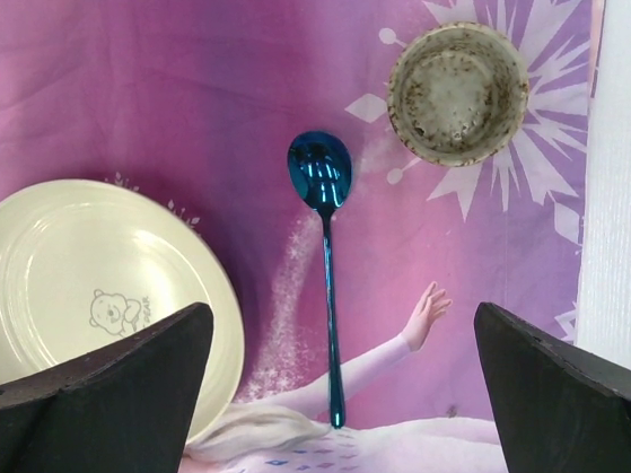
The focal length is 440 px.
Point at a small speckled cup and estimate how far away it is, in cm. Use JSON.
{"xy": [459, 81], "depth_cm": 25.5}
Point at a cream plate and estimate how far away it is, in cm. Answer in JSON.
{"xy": [94, 260], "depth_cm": 30.3}
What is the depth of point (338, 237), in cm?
28.7
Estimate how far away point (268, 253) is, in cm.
29.3
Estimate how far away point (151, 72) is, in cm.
27.5
